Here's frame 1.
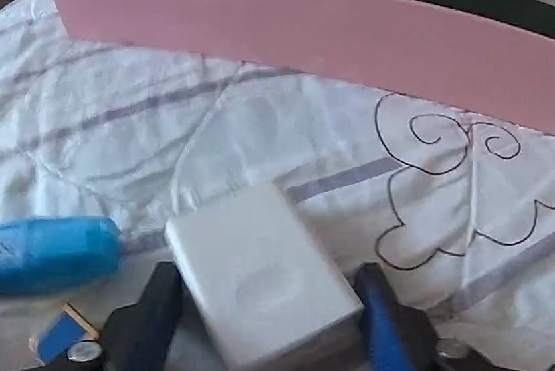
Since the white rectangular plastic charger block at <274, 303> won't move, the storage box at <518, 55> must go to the left in the image to meet it.
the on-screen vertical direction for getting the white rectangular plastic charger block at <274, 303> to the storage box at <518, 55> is up
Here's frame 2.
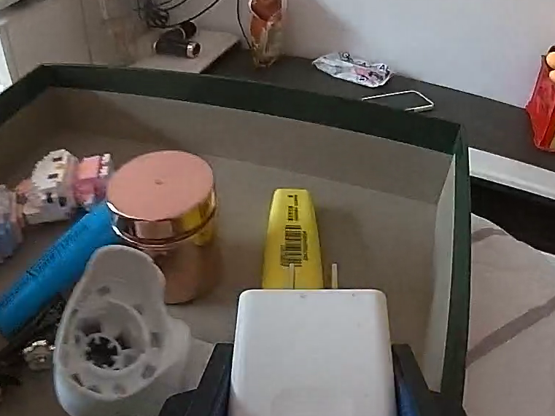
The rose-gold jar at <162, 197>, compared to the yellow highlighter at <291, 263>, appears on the left side in the image.
